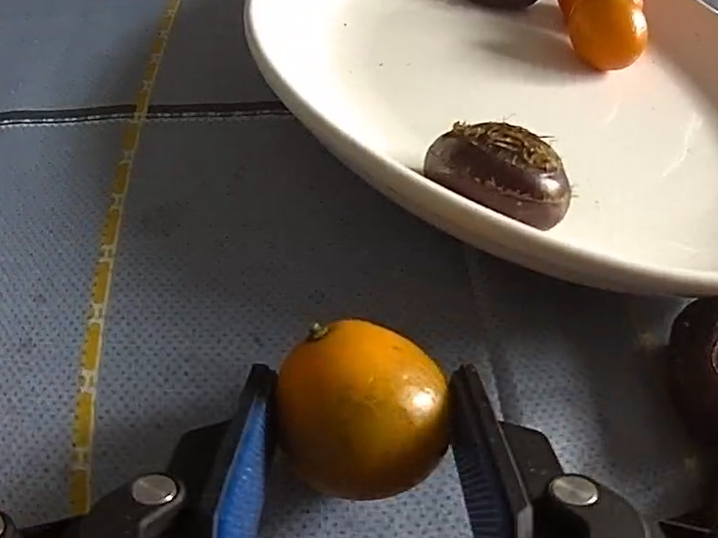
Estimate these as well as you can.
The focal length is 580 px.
If a tool sweeps the orange fruit near (361, 399) leftward in the camera image, does the orange fruit near (361, 399) get closer to the dark brown fruit near (502, 167)?
=> no
If the dark brown fruit near (502, 167) and the orange fruit near (361, 399) swapped places, which one would move leftward in the picture, the orange fruit near (361, 399) or the dark brown fruit near (502, 167)?
=> the dark brown fruit
